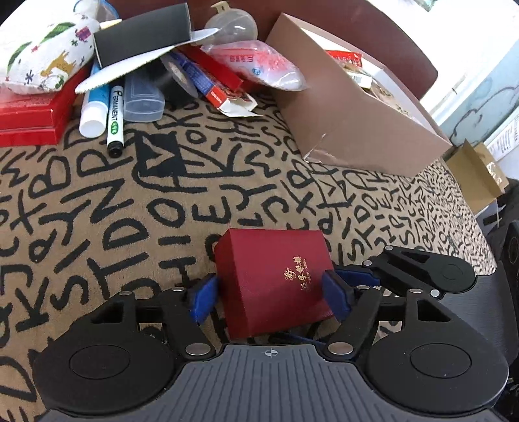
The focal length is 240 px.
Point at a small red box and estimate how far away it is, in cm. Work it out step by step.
Location: (276, 279)
Endpoints: (269, 229), (283, 330)
Span in pixels = √((283 − 269)² + (330 − 229)²) = 102 px
Actual span ≈ 6.7 cm
Depth = focal length × actual span / span in pixels = 240 × 6.7 / 102 = 15.8 cm
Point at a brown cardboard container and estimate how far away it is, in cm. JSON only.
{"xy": [353, 119], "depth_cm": 24.0}
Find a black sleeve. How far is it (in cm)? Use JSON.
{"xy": [142, 35], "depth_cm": 16.0}
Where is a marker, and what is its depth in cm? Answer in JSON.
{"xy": [115, 123], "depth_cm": 17.9}
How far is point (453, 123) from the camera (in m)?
0.83
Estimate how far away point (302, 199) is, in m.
0.25
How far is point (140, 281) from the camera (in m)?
0.14
